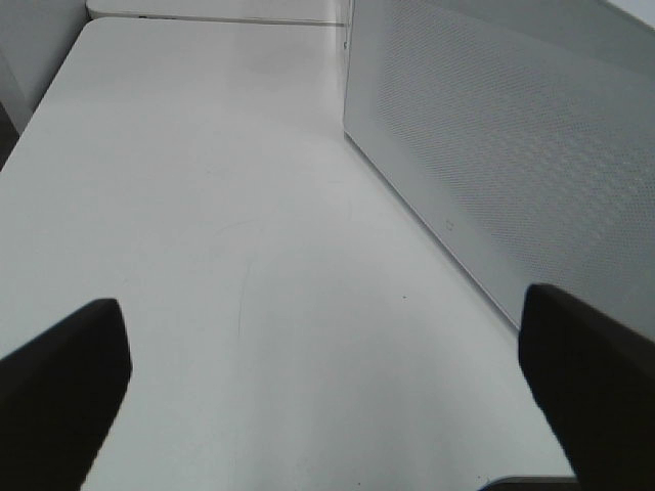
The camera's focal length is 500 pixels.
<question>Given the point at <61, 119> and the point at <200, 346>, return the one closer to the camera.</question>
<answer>the point at <200, 346></answer>
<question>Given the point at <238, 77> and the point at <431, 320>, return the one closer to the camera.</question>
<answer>the point at <431, 320></answer>
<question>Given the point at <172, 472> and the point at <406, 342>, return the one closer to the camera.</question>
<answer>the point at <172, 472></answer>
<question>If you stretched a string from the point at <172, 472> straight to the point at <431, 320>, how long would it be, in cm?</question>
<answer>21.6 centimetres</answer>
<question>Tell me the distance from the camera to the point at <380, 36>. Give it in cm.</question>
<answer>42.3 centimetres</answer>
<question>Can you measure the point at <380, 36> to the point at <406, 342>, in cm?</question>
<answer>25.1 centimetres</answer>
